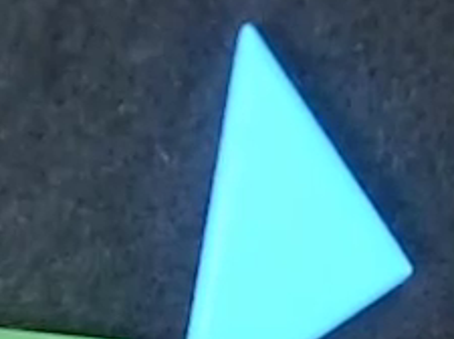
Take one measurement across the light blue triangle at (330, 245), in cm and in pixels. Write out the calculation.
Actual size ≈ 2.5 cm
Endpoints: (204, 224), (408, 259)
Size in pixels = √((408 - 204)² + (259 - 224)²) = 207 px
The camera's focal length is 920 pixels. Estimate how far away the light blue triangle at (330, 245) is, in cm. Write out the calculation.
Distance = focal length · actual size / size in pixels = 920 · 2.5 / 207 = 11.1 cm
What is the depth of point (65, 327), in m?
0.114
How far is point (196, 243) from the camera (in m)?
0.113
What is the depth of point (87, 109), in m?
0.108
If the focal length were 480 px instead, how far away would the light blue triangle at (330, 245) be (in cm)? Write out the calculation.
Distance = focal length · actual size / size in pixels = 480 · 2.5 / 207 = 5.8 cm
